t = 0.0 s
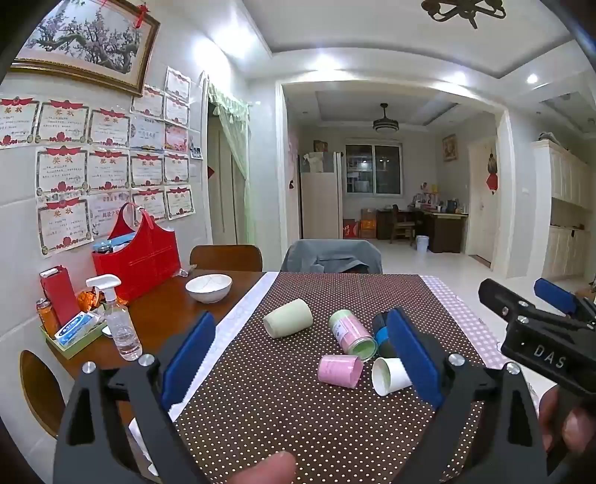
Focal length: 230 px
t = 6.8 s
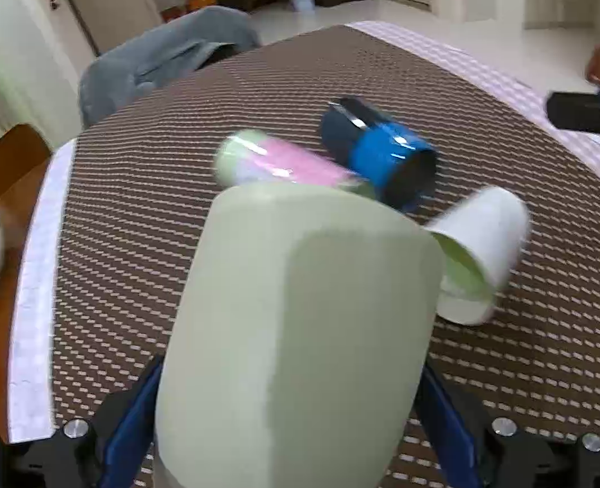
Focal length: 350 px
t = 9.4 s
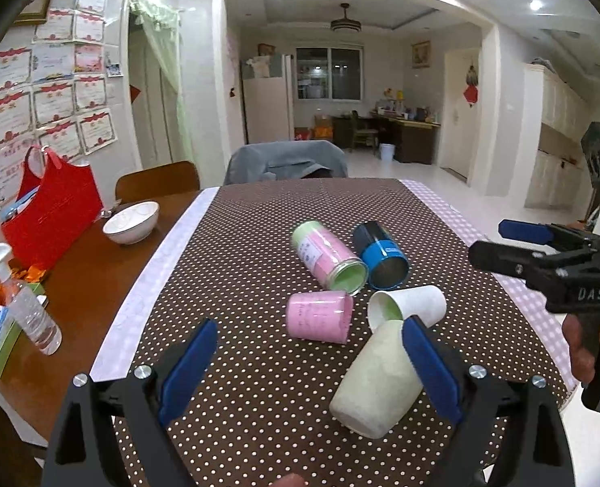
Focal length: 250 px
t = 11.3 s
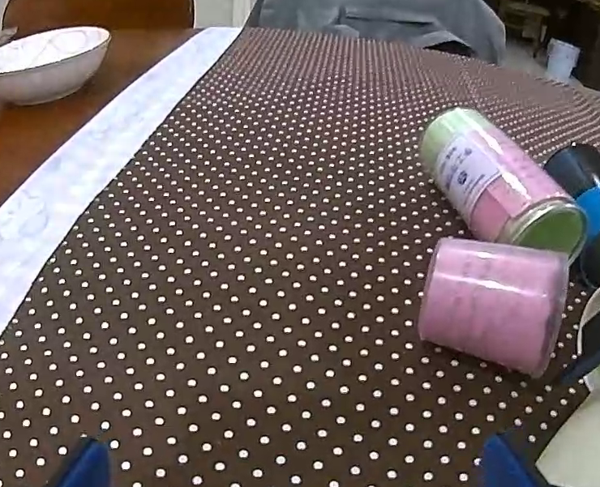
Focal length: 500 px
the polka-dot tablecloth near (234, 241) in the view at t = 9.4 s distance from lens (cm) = 50.4
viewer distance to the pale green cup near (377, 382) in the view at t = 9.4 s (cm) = 17.4
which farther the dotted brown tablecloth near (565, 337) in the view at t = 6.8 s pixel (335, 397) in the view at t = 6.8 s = dotted brown tablecloth near (565, 337) in the view at t = 6.8 s
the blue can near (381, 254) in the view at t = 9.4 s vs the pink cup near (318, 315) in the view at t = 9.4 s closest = pink cup
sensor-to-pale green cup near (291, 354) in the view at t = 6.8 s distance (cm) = 7.0
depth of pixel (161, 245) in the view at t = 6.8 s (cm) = 32.3
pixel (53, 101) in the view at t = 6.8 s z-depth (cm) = 167.1
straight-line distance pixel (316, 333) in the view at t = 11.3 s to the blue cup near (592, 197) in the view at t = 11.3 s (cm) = 21.7
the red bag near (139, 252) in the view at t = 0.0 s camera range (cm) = 75.6
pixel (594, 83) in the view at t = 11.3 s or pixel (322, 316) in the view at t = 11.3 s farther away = pixel (594, 83) in the view at t = 11.3 s
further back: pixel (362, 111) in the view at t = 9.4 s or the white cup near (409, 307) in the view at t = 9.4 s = pixel (362, 111) in the view at t = 9.4 s
